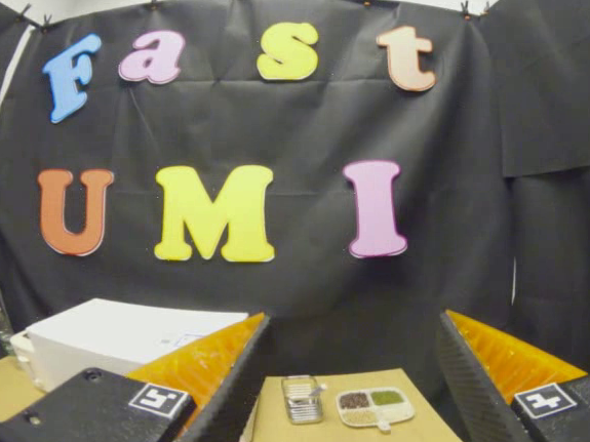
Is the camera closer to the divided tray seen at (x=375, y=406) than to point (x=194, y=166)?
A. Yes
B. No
A. Yes
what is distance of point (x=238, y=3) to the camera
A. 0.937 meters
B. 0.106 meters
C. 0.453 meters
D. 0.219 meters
A. 0.937 meters
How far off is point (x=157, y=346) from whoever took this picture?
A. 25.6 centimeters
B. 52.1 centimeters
B. 52.1 centimeters
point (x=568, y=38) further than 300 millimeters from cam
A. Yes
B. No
A. Yes
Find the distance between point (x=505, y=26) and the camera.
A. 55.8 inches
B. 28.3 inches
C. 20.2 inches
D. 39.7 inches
B. 28.3 inches
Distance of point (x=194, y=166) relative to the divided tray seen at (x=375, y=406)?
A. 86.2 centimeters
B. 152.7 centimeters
A. 86.2 centimeters
